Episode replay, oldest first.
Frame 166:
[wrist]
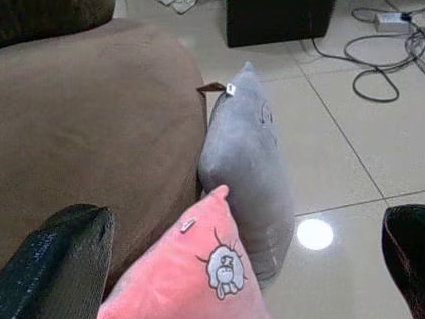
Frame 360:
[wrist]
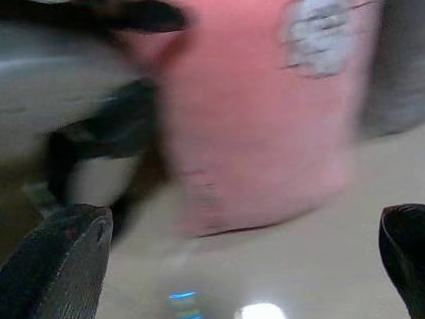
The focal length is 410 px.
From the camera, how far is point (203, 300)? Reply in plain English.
I'd say 57.4 cm.

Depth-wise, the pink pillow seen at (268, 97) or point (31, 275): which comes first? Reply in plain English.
Point (31, 275) is closer to the camera.

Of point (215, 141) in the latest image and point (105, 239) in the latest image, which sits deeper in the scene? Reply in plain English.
Point (215, 141) in the latest image.

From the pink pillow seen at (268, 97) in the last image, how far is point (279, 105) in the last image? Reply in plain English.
approx 1.6 cm

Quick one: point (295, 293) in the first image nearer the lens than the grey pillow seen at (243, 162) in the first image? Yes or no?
no

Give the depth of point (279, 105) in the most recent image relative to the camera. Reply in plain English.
It's about 41.8 cm away.

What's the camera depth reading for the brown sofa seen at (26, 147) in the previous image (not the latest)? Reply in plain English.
Estimated at 58.7 cm.

